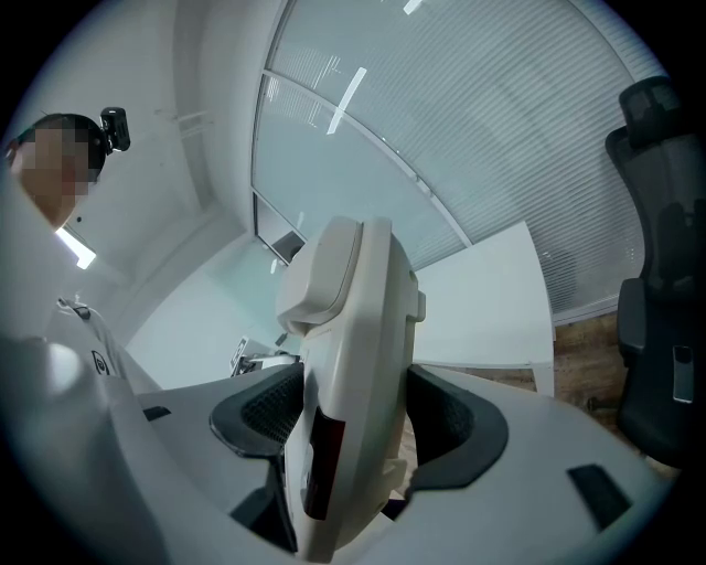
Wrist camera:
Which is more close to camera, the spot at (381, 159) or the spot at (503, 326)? spot at (503, 326)
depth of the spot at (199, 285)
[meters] 1.60
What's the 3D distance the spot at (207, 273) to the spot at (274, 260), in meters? 0.87
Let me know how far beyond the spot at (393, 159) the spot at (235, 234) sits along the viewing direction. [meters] 1.31
